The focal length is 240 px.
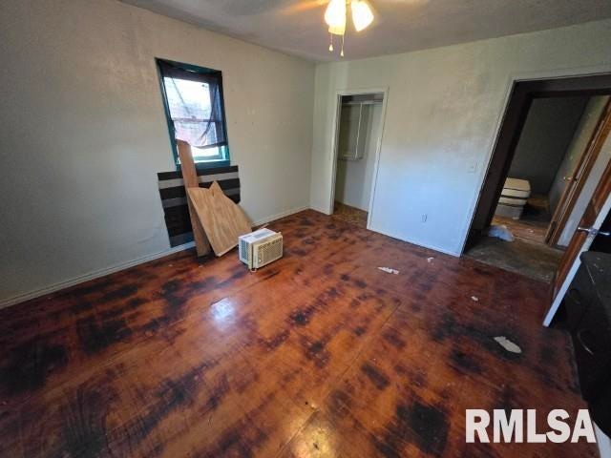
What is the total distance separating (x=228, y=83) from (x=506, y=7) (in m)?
2.63

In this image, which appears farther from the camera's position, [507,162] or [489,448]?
[507,162]

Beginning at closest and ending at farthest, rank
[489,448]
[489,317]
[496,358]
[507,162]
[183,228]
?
[489,448]
[496,358]
[489,317]
[183,228]
[507,162]

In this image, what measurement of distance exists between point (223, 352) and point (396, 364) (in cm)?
119

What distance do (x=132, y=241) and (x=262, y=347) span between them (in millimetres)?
1876

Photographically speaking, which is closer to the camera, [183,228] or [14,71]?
[14,71]

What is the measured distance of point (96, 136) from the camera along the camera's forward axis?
6.95 ft

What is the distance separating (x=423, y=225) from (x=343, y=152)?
217cm

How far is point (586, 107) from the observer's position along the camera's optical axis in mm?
4746

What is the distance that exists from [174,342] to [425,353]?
1802 mm

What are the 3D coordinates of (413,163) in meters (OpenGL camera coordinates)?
(1.43, 0.86, -3.18)

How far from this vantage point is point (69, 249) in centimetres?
219

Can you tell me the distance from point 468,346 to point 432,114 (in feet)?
8.26

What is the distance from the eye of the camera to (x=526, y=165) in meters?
5.76

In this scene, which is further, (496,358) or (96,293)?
(96,293)

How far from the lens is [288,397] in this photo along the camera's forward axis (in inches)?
55.6

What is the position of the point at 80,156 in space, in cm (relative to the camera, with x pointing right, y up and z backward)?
(-194, 62, -208)

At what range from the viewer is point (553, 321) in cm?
198

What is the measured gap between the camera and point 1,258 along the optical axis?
191 cm

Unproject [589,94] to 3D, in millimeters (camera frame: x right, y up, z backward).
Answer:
(3180, 1502, -2695)

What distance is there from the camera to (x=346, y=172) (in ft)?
15.9

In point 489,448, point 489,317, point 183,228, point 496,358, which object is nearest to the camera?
point 489,448

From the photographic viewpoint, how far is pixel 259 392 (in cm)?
143
